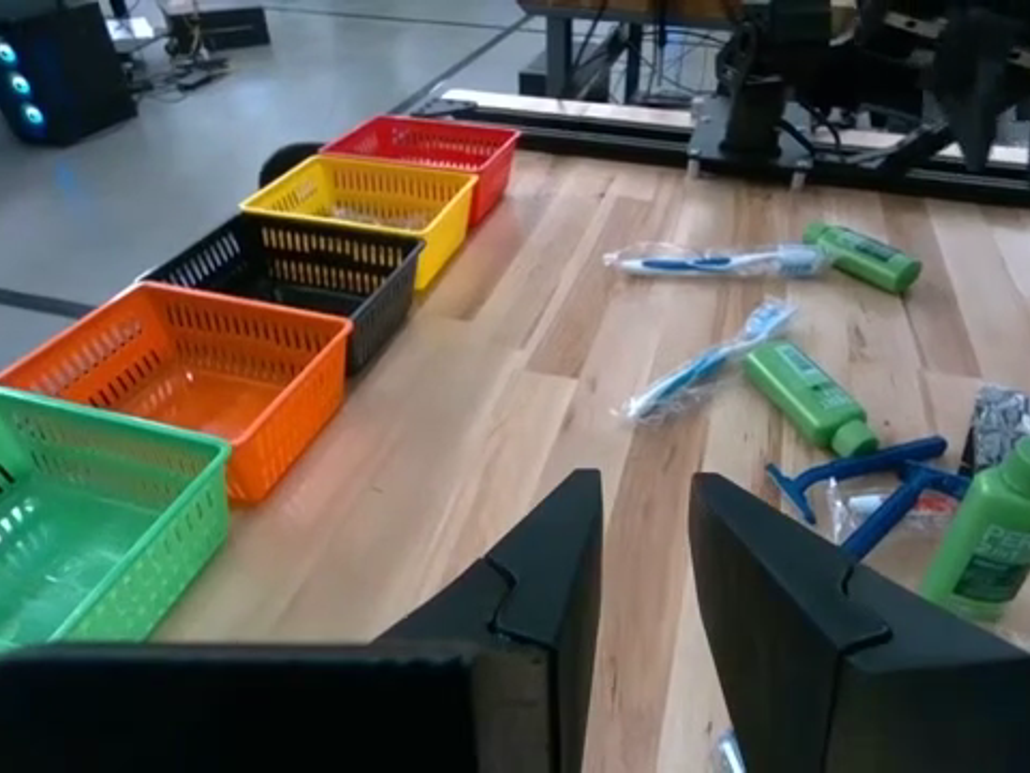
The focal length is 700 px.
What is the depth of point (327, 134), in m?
3.23
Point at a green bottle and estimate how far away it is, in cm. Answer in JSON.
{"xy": [825, 411], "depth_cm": 40.5}
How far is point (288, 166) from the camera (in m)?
0.64
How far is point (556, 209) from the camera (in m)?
0.66
